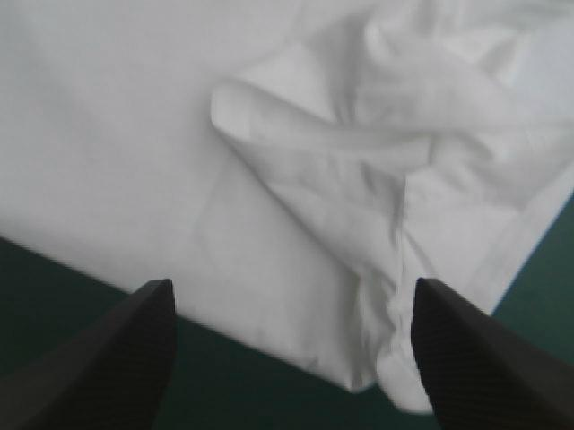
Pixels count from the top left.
Operator: Range to the surface at (x=188, y=221)? (Unit: cm) Round it. Leave out the unit.
Robot: 23
Operator: Now find how far the surface at (x=24, y=167) is from the surface at (x=239, y=186). (Unit: cm) Round it. Leave out the unit.
Robot: 11
Operator: What's the range from the camera to the surface at (x=550, y=294)? (Unit: cm) Round it. Leave out the unit.
Robot: 23
